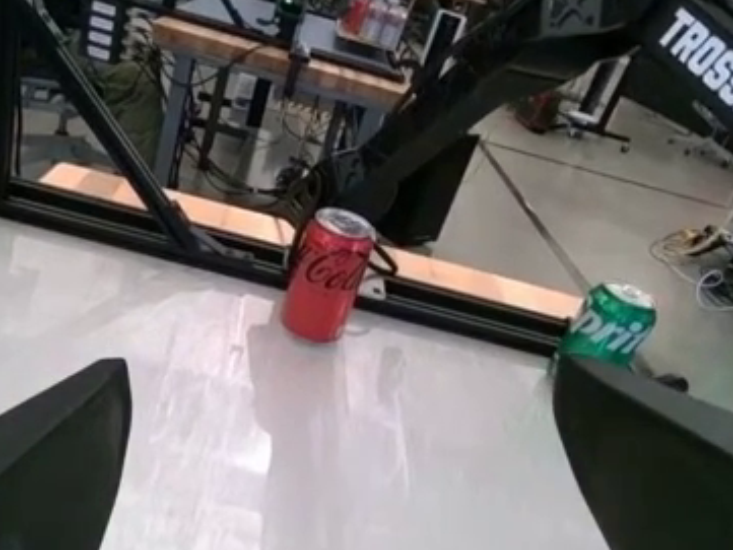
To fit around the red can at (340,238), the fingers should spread sixty-four millimetres.
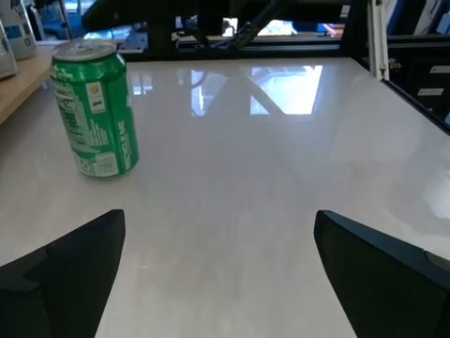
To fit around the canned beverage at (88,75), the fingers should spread fifty-eight millimetres.
